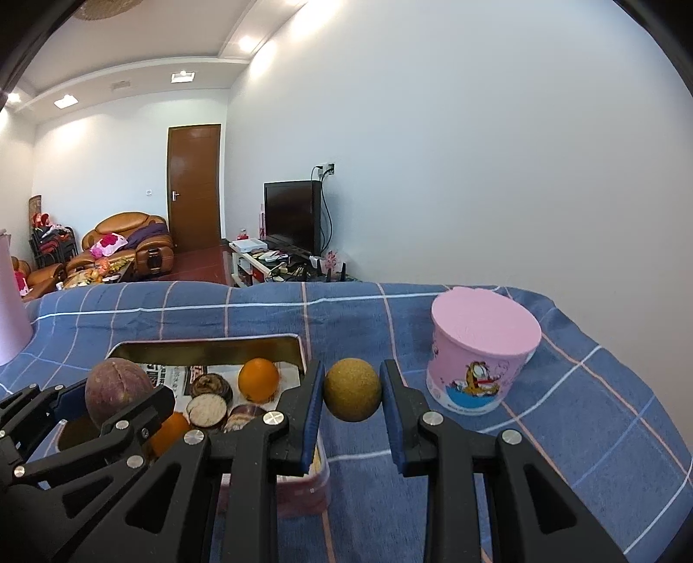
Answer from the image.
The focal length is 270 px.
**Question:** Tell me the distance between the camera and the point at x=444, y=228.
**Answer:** That's 39.1 inches.

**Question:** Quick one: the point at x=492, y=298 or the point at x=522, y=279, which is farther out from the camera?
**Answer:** The point at x=522, y=279, by depth.

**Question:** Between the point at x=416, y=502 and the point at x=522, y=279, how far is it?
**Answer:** Around 34.0 inches.

